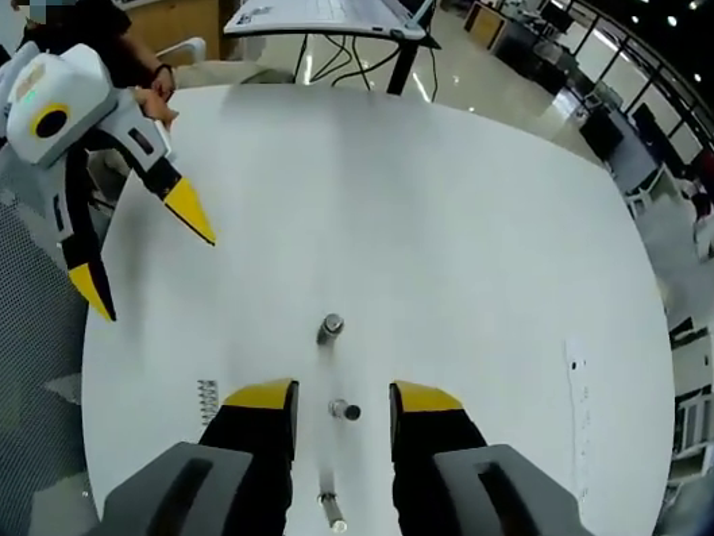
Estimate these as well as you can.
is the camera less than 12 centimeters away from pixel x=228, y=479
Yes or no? yes
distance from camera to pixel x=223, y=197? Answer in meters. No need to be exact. About 0.28 meters from the camera.
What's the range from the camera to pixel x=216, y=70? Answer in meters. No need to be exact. Approximately 0.65 meters.
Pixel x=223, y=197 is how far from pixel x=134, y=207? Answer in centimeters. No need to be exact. It's about 12 centimeters.
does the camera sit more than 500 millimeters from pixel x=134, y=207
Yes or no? no
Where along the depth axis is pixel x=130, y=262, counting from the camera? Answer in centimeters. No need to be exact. About 23 centimeters.
